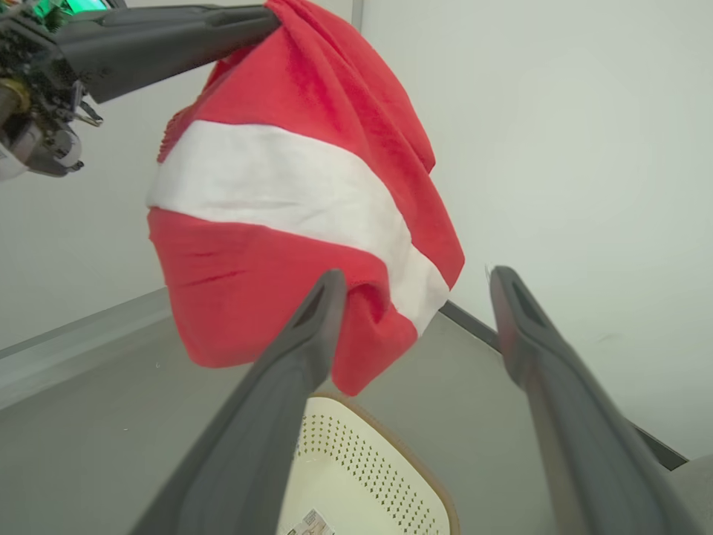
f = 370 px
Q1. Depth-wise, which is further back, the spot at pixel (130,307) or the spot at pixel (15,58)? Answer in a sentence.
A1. From the camera's viewpoint, the farther of the spot at pixel (130,307) and the spot at pixel (15,58) is the spot at pixel (130,307).

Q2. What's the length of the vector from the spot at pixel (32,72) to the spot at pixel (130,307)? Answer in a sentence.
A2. The segment joining the spot at pixel (32,72) and the spot at pixel (130,307) has a length of 63.4 centimeters.

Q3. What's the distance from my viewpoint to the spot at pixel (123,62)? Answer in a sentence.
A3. The distance from the camera to the spot at pixel (123,62) is 15.6 centimeters.

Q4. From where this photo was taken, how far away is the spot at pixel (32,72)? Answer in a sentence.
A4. The distance from the camera to the spot at pixel (32,72) is 15.3 centimeters.

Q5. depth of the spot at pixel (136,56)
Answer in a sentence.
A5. The depth of the spot at pixel (136,56) is 15.4 centimeters.

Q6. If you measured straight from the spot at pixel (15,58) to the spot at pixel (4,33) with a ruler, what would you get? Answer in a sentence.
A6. The distance separating the spot at pixel (15,58) and the spot at pixel (4,33) is roughly 0.8 centimeters.

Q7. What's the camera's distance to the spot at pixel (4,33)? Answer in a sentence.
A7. The spot at pixel (4,33) is at a depth of 14.4 centimeters.

